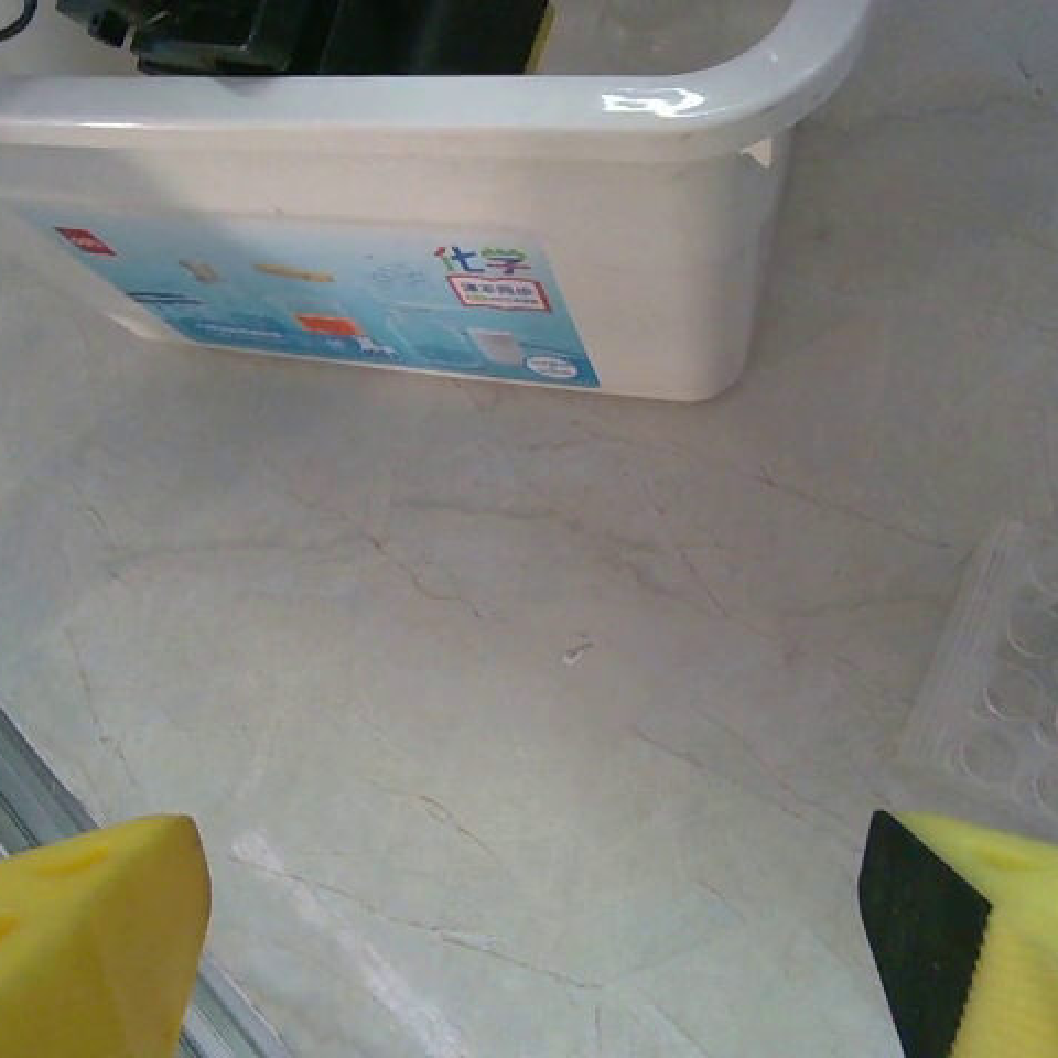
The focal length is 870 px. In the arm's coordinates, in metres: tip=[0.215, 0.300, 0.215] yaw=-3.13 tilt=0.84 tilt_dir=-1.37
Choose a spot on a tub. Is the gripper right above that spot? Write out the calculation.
Tub: pixel (378, 243)
Where the gripper would land: (667, 855)
Error right in the image: about -0.060 m
Error up in the image: about 0.160 m
Image right, in the arm's axes = (cos(yaw), sin(yaw)) = (cos(-3.13), sin(-3.13)) = (-1.000, -0.012)
Image up, in the arm's axes = (-sin(yaw), cos(yaw)) = (0.012, -1.000)
Move = error right * image right + error up * image up = -0.060 * (-1.000, -0.012) + 0.160 * (0.012, -1.000) = (0.062, -0.159) m
New position = tip + move = (0.215, 0.300) + (0.062, -0.159) = (0.277, 0.141) m
Length of the move = sqrt(0.062^2 + (-0.159)^2) = 0.171 m
Lined up (within 0.02 m)? 0.171 >= 0.02, so no
